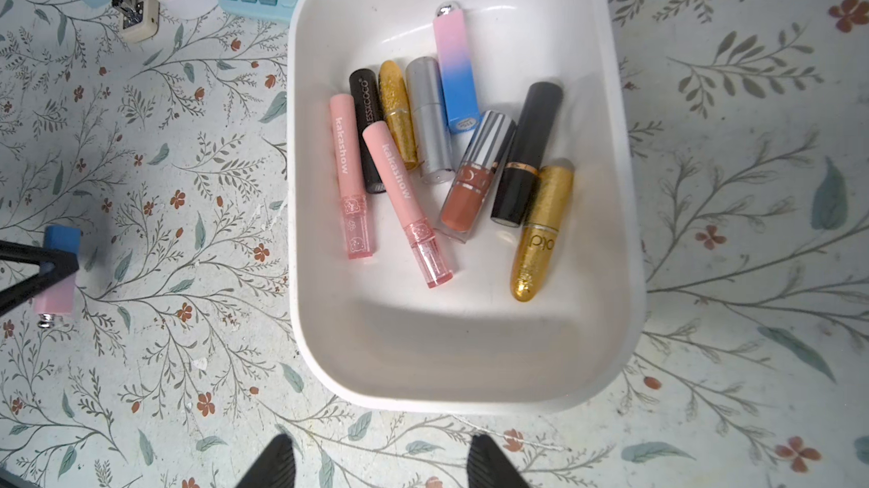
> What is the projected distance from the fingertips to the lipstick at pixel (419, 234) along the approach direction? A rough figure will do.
0.14 metres.
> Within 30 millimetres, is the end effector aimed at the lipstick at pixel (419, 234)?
Yep.
